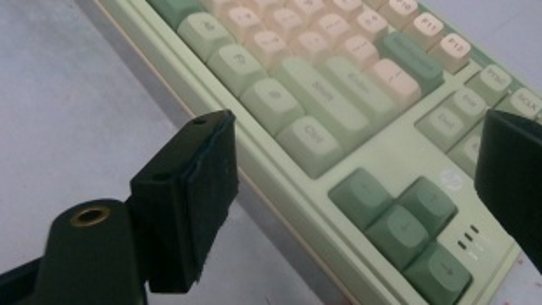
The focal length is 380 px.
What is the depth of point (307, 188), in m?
0.141
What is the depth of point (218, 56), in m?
0.161
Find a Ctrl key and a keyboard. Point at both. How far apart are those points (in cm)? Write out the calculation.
Ctrl key: at (307, 142), depth ≈ 14.5 cm
Keyboard: at (283, 37), depth ≈ 18.3 cm
Difference in the image plane ≈ 5.0 cm
Depth difference = 18.3 − 14.5 = 3.8 cm
Distance = √(difference in the image plane² + depth difference²) = √(5.0² + 3.8²) = 6.3 cm
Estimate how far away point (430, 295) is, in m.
0.126
